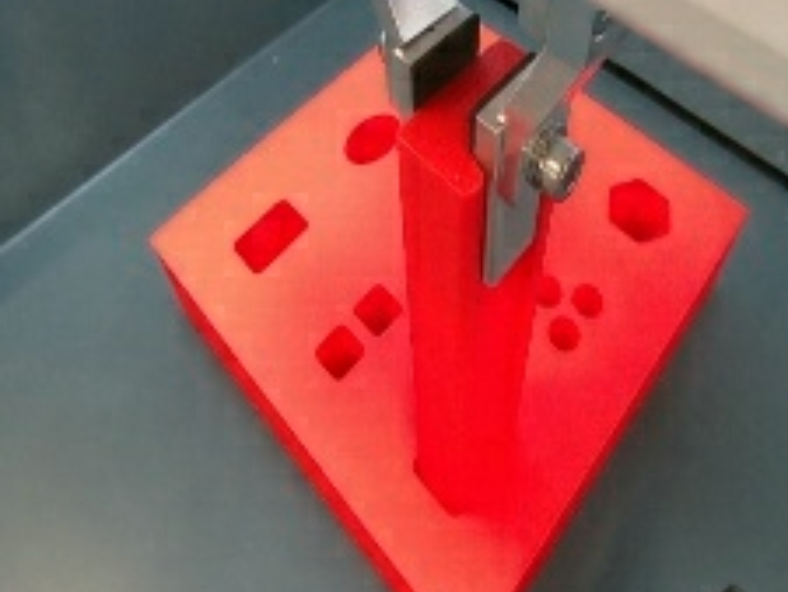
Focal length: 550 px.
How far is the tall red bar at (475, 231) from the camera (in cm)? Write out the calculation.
True span ≈ 13.6 cm
Edge pixels: (466, 70), (493, 507)
Span in pixels = √((493 − 466)² + (507 − 70)²) = 438 px
Depth = focal length × true span / span in pixels = 550 × 13.6 / 438 = 17.1 cm
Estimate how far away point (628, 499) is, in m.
0.273
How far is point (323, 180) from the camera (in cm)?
30.3
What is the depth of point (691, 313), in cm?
28.6
